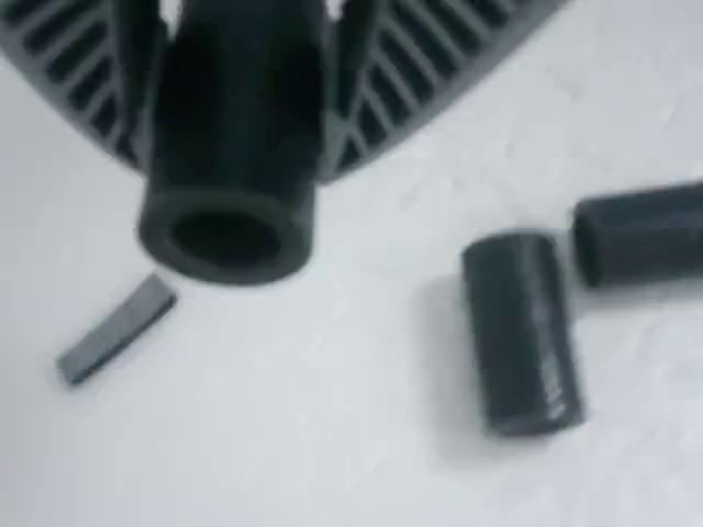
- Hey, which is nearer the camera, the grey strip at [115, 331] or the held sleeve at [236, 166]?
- The held sleeve is nearer.
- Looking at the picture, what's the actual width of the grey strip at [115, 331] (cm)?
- About 1.4 centimeters, judging by the image.
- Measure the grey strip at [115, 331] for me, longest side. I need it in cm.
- I make the grey strip at [115, 331] about 6.0 centimeters.
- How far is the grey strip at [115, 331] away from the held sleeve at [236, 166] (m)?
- Roughly 0.131 meters.
